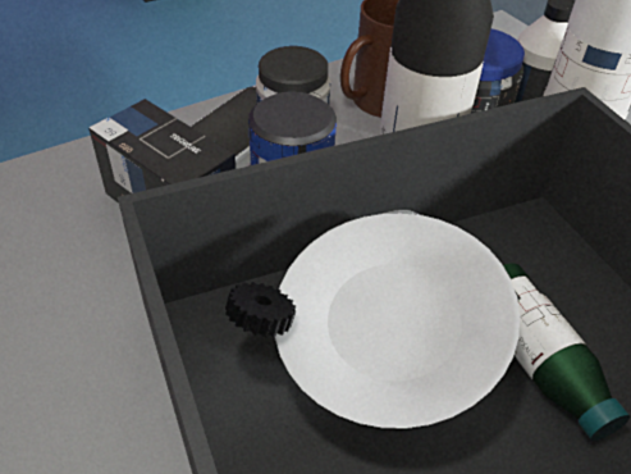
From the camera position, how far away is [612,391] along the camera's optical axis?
495 millimetres

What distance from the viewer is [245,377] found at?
490 millimetres

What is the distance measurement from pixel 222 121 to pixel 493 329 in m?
0.40

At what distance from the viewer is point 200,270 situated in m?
0.53

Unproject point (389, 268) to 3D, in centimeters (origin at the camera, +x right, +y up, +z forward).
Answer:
(5.2, -2.2, 46.3)

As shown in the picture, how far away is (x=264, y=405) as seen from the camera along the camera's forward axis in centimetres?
47.4

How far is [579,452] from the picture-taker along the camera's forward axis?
0.46m

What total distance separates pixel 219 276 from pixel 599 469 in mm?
313

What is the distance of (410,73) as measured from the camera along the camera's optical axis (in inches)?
20.64

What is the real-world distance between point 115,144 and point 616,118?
1.365 ft

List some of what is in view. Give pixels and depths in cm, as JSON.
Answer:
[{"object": "gear", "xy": [260, 309], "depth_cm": 40.8}, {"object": "plate", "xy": [398, 320], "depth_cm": 43.8}, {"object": "bottle", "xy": [562, 361], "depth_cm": 45.9}]

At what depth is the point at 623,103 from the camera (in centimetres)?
59.0

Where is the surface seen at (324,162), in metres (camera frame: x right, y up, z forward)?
(0.007, 0.057, 0.496)

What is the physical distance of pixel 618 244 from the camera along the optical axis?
1.857 ft
